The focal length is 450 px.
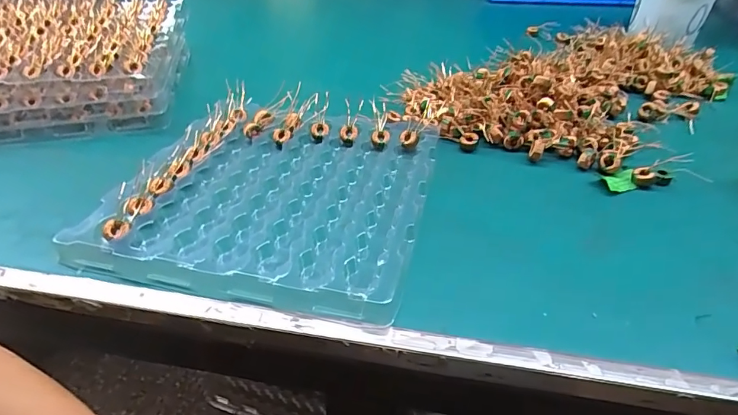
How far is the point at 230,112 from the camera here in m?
0.553

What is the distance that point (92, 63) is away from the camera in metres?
0.550

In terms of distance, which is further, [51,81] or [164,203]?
[51,81]

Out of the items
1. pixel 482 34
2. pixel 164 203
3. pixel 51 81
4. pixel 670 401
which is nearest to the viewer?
pixel 670 401

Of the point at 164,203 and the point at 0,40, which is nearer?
the point at 164,203

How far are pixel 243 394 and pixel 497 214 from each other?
2.524 ft

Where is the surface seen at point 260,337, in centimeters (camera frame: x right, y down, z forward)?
(-7.9, 9.4, 33.0)

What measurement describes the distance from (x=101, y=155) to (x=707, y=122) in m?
0.741

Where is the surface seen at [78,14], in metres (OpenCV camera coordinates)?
(-0.419, -0.278, 0.655)

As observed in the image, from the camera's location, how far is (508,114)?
1.765ft

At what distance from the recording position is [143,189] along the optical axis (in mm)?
427

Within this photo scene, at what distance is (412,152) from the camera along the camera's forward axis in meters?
0.514

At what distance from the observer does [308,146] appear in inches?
20.60

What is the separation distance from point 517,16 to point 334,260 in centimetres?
90.1

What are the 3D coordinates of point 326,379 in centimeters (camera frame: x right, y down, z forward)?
(-3.2, 13.0, 34.5)

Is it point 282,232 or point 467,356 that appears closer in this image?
point 467,356

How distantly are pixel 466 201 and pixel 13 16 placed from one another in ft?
2.249

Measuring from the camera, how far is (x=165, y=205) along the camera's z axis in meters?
0.428

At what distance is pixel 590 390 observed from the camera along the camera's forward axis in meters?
0.298

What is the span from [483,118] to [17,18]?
649 millimetres

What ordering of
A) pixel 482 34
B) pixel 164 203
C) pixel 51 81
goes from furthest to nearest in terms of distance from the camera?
pixel 482 34 → pixel 51 81 → pixel 164 203

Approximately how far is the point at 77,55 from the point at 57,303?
35.8 centimetres

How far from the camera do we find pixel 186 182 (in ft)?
1.499
